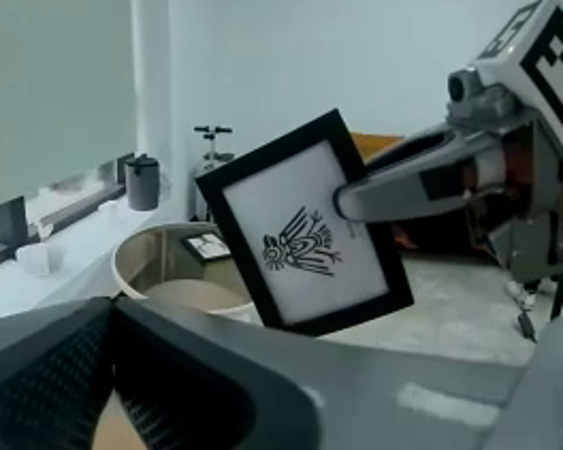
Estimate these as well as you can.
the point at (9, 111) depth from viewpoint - 0.740m.
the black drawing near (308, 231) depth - 0.241m.
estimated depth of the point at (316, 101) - 2.566m.
